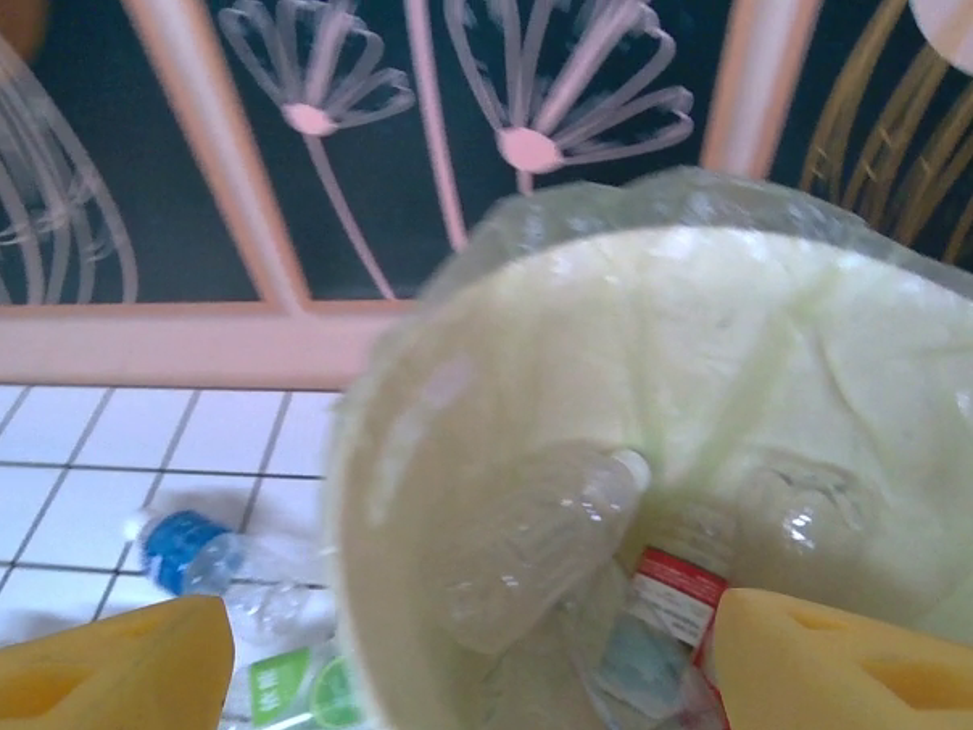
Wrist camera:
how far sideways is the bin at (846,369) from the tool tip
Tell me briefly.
Around 0.176 metres right.

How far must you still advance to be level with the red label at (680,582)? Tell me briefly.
Looks like 0.219 metres.

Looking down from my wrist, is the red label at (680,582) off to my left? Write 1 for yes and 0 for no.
0

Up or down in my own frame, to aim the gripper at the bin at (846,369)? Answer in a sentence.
You'd move down.

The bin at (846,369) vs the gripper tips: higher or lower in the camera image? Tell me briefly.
In the camera image, the bin at (846,369) appears higher than the gripper tips.

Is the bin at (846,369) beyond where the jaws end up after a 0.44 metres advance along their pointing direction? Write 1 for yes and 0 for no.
0

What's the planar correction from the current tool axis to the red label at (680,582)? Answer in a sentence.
Go 0.130 metres right and 0.197 metres down.

